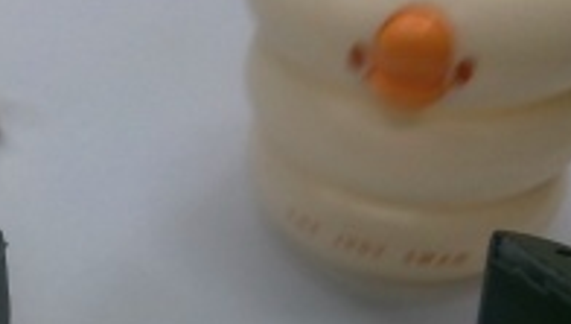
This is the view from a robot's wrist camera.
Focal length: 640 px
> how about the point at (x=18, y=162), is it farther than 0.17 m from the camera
yes
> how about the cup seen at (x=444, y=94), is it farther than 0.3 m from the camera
no
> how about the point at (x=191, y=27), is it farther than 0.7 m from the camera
no
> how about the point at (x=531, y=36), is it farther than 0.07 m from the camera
yes
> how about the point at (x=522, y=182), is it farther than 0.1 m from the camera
yes
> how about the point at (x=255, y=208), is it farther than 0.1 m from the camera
yes
